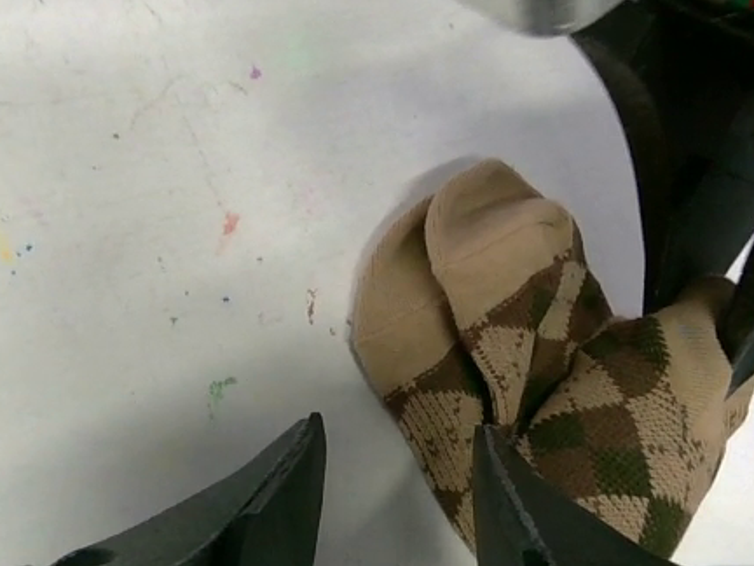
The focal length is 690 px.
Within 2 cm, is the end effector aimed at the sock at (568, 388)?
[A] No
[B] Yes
[A] No

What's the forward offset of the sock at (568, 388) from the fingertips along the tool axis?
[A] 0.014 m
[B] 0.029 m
[B] 0.029 m

